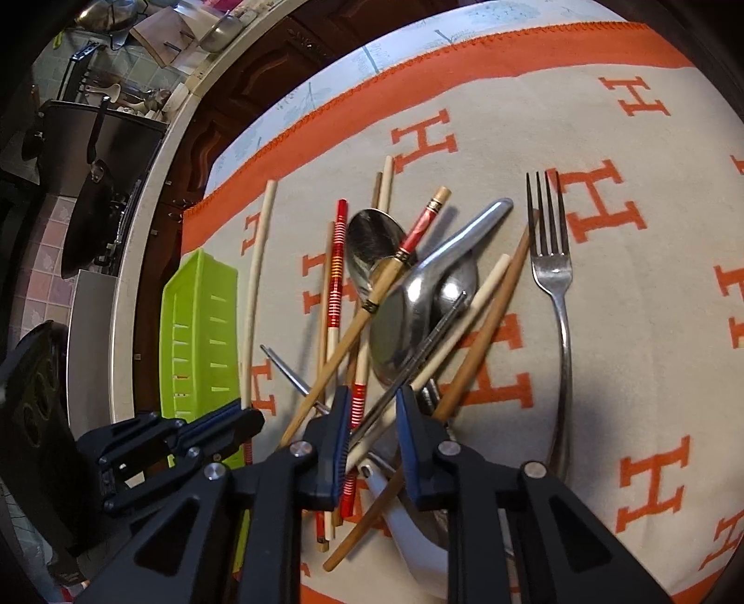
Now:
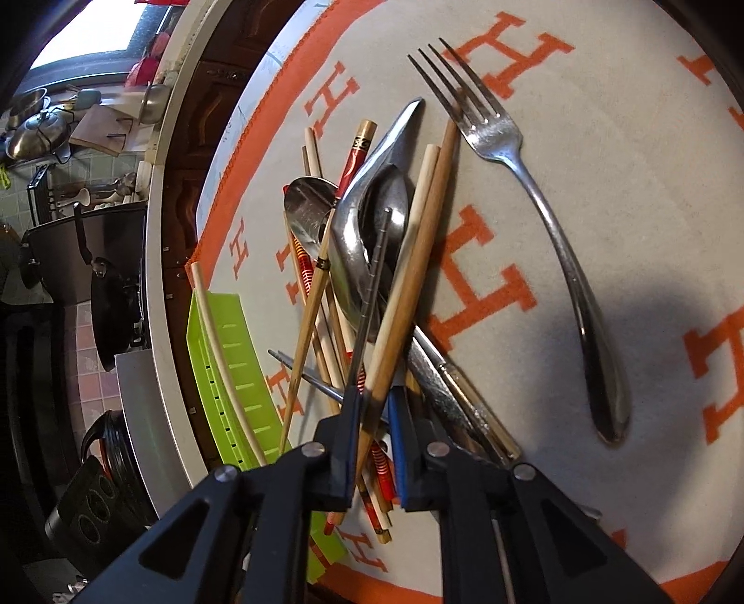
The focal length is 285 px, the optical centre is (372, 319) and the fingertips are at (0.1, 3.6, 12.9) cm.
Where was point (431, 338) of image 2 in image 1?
[441, 401]
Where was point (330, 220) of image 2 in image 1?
[395, 271]
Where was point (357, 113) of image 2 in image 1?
[446, 173]
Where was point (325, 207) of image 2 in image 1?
[388, 249]
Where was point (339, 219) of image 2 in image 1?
[413, 280]
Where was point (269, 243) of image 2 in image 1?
[298, 242]
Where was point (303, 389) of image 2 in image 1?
[286, 392]
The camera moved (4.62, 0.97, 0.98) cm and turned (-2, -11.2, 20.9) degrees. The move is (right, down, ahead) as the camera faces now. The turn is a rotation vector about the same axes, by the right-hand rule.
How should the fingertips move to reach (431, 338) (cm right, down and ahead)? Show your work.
Same point in image 1: (441, 401)
Lens distortion: small
Without the rotation = (441, 401) rotated by (2, 11.2, -20.9) degrees = (527, 354)
Shift in x = 527 − 431 = 96 px
Pixels from centre = 527 − 372 = 155 px
Depth = (focal length × move right − pixels from centre × move ahead) / shift = (285 × 4.62 − 155 × 0.98) / 96 = (1316.7 − 151.9) / 96 = 1164.8 / 96 = 12.1 cm
Right of the camera = (x − centre x) × depth / focal length = (431 − 372) × 12.1 / 285 = 2.5 cm
Down from the camera = (y − centre y) × depth / focal length = (338 − 319) × 12.1 / 285 = 0.8 cm
Offset = (right, down, depth) − fingertips = (2.5, 0.8, 12.1) − (0.1, 3.6, 12.9) = (2.4, -2.8, -0.8) cm
Would closing now pinch that exact spot? no
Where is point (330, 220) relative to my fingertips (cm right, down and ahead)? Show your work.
Same point in image 1: (395, 271)
Lens distortion: small
Without the rotation = (395, 271) rotated by (2, 11.2, -20.9) degrees = (430, 244)
Shift in x = 430 − 330 = 100 px
Pixels from centre = 430 − 372 = 58 px
Depth = (focal length × move right − pixels from centre × move ahead) / shift = (285 × 4.62 − 58 × 0.98) / 100 = (1316.7 − 56.84) / 100 = 1259.86 / 100 = 12.6 cm
Right of the camera ≈ -2.0 cm
Down from the camera ≈ -4.6 cm
Offset = (right, down, depth) − fingertips = (-2.0, -4.6, 12.6) − (0.1, 3.6, 12.9) = (-2.1, -8.2, -0.3) cm
Would closing now pinch that exact spot? no
